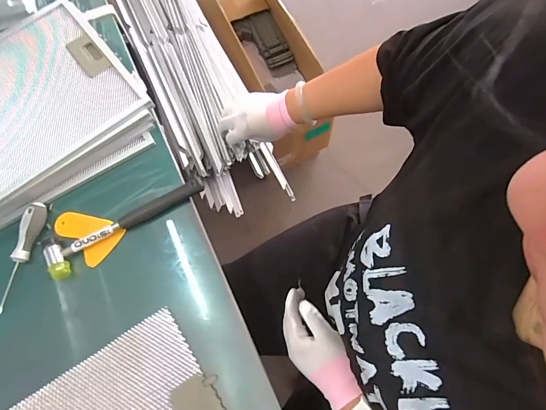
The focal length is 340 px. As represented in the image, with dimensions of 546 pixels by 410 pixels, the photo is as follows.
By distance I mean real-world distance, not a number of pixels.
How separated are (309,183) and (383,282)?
1.045 metres

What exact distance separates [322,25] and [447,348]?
171.7cm

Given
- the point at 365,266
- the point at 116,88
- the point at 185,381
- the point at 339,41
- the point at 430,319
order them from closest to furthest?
the point at 430,319 → the point at 365,266 → the point at 185,381 → the point at 116,88 → the point at 339,41

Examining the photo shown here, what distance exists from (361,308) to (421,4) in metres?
1.859

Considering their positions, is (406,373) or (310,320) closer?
(406,373)

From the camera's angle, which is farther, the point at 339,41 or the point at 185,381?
the point at 339,41

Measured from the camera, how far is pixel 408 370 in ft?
0.913

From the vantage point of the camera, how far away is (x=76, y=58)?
1.800 ft

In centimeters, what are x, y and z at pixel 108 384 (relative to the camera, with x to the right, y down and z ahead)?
(-21.3, 23.2, 44.1)

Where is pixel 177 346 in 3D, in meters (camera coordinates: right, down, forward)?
(-0.127, 0.188, 0.453)

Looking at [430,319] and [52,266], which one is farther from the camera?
[52,266]

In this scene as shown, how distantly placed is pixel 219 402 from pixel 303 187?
0.971 metres

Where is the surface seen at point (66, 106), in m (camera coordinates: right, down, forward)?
(-0.327, -0.156, 0.538)

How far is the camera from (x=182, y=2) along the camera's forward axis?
801mm

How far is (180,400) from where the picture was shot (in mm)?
427

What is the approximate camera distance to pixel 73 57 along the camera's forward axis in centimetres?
54.8

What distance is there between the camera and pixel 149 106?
1.735 feet

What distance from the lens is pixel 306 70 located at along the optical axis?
1109 mm

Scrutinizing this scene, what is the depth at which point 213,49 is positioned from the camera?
0.789 metres

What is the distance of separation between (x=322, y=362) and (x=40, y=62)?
0.628 meters

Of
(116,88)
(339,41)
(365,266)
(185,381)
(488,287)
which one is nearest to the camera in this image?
(488,287)

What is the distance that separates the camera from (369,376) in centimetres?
30.3

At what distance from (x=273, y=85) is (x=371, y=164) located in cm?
51.0
